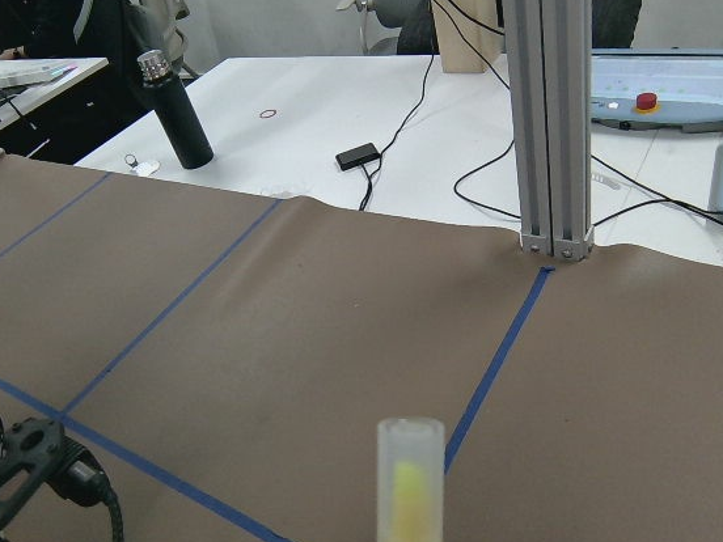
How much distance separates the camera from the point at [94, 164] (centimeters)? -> 137.9
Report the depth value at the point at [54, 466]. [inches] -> 12.9
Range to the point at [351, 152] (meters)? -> 1.118
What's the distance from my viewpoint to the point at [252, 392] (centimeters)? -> 59.4
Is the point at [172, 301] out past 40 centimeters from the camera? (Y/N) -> Y
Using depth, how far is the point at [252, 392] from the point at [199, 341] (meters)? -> 0.115
